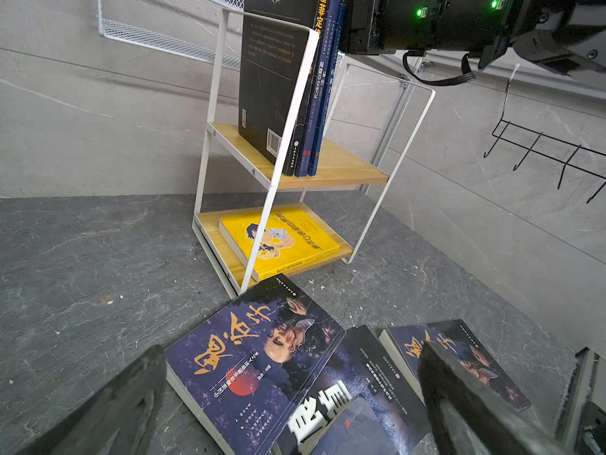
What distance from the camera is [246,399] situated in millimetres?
283

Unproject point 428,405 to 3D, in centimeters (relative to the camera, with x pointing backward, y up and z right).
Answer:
(-9.3, -5.8, 4.4)

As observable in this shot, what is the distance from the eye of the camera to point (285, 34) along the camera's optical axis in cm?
27.3

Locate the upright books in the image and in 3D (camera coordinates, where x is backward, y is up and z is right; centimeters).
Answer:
(267, 86), at (-31.8, 17.0, -4.5)

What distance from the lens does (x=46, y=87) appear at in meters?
0.388

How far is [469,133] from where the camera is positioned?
0.771 meters

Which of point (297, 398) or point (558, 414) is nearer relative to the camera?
point (297, 398)

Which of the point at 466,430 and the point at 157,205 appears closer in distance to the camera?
the point at 466,430

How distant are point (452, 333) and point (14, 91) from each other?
2.751 ft

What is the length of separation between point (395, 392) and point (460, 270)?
0.515 metres

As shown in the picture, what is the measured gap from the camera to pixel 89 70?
1.338 ft

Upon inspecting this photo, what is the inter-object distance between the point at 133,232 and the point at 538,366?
81.8cm

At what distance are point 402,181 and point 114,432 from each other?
1.004 meters

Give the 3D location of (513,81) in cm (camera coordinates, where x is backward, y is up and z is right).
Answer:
(-66.4, 35.3, 54.2)

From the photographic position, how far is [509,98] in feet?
2.254

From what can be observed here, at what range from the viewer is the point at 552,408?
1.514ft

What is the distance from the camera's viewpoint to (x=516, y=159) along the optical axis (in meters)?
0.697

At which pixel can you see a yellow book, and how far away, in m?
(281, 239), 0.492 m

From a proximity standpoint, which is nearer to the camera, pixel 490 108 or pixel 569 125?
pixel 569 125
